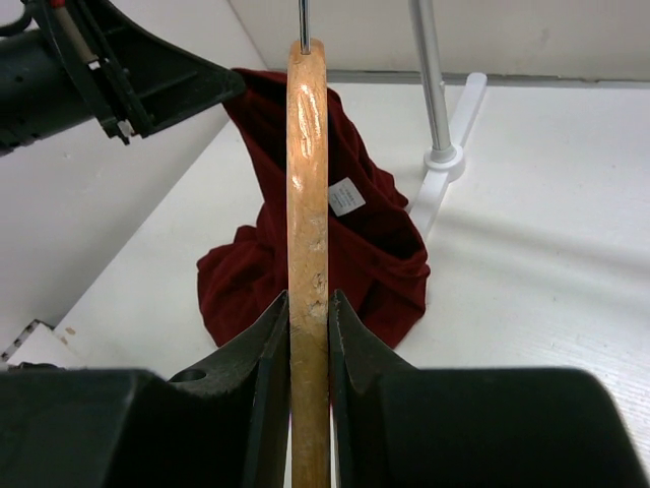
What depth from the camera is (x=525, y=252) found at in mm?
469

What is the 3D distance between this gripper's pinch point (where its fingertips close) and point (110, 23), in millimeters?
217

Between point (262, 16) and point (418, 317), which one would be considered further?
point (262, 16)

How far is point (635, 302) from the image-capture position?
0.40 metres

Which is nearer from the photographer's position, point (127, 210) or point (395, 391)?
point (395, 391)

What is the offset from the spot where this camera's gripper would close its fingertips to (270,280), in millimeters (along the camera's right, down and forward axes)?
(-69, 25, 383)

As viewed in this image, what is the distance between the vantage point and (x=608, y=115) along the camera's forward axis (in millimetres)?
533

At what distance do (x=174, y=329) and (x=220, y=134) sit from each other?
47.1 cm

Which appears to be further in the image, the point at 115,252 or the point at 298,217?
the point at 115,252

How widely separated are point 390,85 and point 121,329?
2.110 feet

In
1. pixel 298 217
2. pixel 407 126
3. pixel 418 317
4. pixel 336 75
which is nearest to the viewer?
pixel 298 217

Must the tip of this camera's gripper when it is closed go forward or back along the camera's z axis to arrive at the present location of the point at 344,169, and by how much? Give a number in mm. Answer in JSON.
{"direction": "forward", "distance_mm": 198}

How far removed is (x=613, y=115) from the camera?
0.53 metres

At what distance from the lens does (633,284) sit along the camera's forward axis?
407mm

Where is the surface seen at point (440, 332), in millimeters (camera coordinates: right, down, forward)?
(128, 97, 454)

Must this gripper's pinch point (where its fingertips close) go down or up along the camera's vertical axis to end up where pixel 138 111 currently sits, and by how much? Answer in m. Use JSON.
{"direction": "up", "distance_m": 0.105}

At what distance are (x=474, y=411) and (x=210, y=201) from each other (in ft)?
2.54

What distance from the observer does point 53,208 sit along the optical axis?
2.369 ft

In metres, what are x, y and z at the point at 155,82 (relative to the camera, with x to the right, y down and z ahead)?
(-0.114, -0.109, 0.264)

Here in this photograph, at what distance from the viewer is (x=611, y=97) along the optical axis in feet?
1.80

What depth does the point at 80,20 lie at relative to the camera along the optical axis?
223mm

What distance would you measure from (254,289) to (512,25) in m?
0.55

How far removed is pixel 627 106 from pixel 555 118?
85 mm

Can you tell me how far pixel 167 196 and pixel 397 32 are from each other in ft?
1.81

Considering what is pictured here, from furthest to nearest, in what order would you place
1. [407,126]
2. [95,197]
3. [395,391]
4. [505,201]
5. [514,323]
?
1. [95,197]
2. [407,126]
3. [505,201]
4. [514,323]
5. [395,391]

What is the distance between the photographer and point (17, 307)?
2.379ft

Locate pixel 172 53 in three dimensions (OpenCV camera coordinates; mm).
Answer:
(-103, -128, 264)
